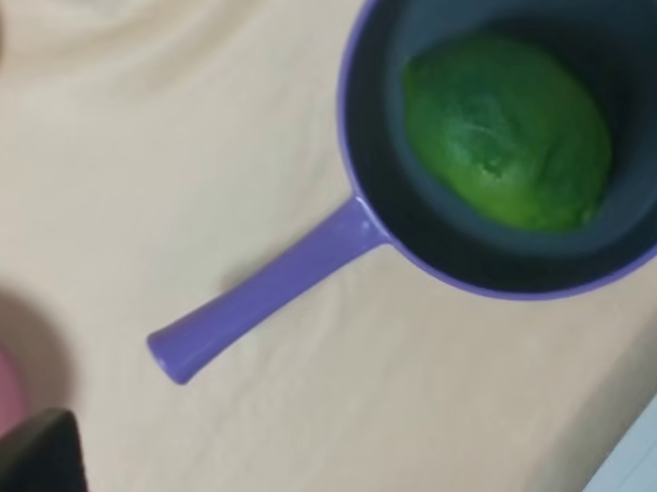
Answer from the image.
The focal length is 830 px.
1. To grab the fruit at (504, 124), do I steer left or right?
right
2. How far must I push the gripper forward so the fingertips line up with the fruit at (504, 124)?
6.7in
